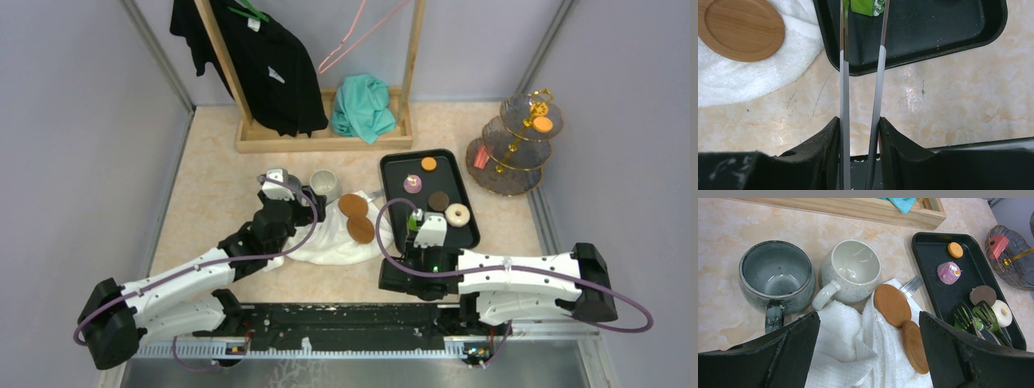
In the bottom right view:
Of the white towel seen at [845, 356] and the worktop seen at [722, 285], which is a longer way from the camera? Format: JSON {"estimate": "worktop"}
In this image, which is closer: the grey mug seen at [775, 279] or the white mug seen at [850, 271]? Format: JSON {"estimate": "grey mug"}
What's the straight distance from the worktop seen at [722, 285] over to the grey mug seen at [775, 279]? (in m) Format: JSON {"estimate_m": 0.074}
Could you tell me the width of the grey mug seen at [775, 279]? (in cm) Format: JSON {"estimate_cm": 8.9}
